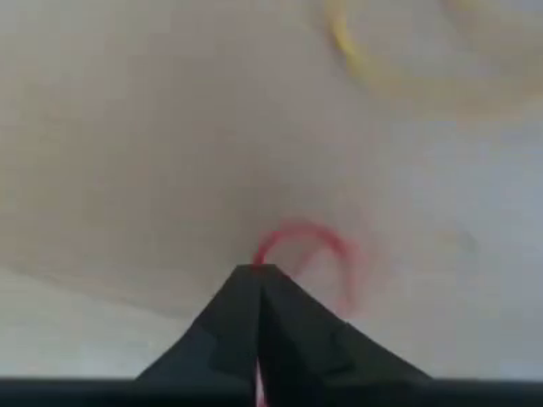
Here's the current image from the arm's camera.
Looking at this photo, is the spot at (268,112) or the spot at (246,304) farther from where the picture was taken?
It would be the spot at (268,112).
What's the depth to the spot at (484,252)?
Around 12.5 centimetres.
The spot at (270,127) from the spot at (142,205), distance?
~3.5 centimetres
Give me the range from the camera to the spot at (142,205).
The depth is 10.4 centimetres.
Estimate the distance that separates the spot at (477,277) and the spot at (484,252).
Best guess: 0.7 centimetres.
What's the camera's distance to the spot at (270,127)?
10.3 centimetres.
